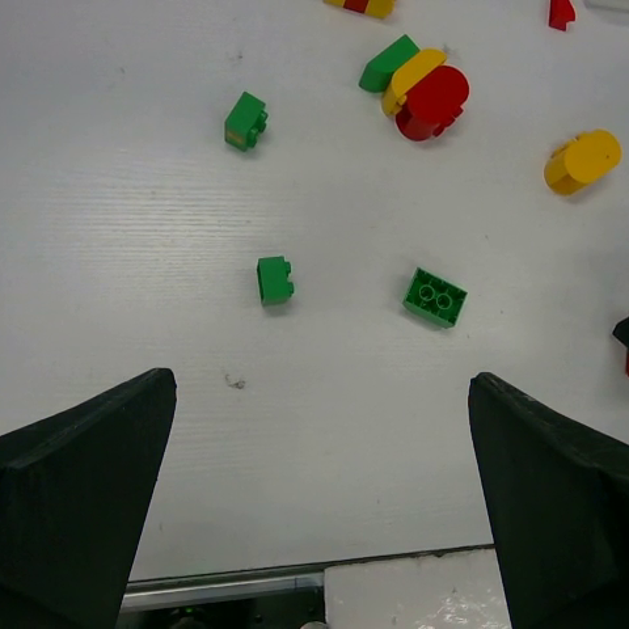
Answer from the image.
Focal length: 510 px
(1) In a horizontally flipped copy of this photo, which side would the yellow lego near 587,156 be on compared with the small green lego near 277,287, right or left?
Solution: left
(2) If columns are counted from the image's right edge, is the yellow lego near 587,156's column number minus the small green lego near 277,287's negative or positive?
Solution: negative
